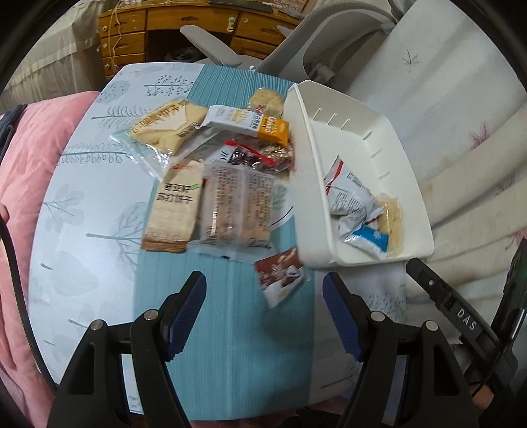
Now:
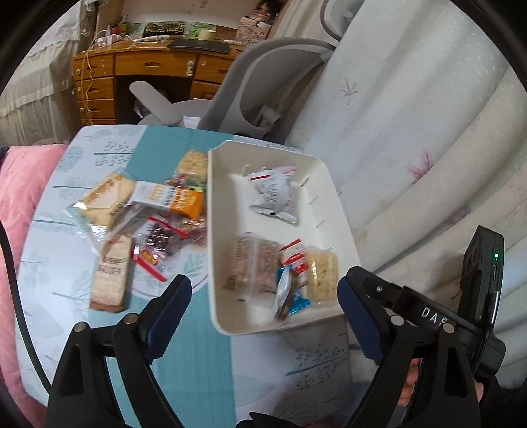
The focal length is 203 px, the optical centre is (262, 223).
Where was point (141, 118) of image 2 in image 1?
hidden
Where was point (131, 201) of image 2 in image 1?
[207, 122]
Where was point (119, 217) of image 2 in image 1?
[187, 141]
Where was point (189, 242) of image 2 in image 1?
[272, 173]
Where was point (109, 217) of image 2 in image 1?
[177, 138]
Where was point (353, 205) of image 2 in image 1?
[417, 161]
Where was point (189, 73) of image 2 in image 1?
[230, 29]
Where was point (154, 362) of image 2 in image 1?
[228, 313]
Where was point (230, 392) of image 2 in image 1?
[309, 344]
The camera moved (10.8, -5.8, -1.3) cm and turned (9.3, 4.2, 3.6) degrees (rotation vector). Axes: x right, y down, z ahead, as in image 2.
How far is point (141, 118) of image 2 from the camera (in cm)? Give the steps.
Match in image 1: hidden, so can't triangulate
Depth by eye ≈ 112.1 cm
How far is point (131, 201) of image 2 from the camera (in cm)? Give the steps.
Match in image 1: (207, 122)
Lens distortion: too large to triangulate
Depth by eye ≈ 27.6 cm
